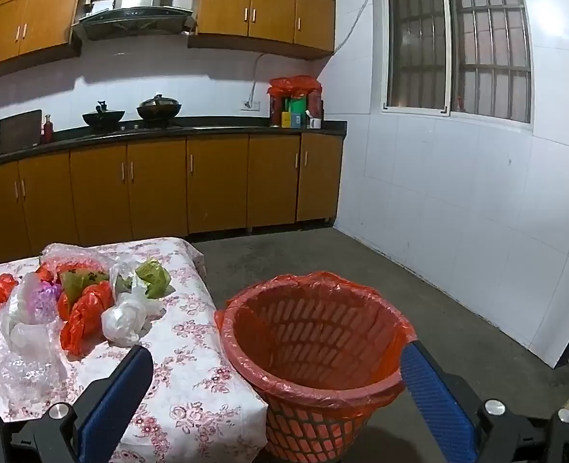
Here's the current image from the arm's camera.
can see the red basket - Y.
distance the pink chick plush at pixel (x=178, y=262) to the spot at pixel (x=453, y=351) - Not visible.
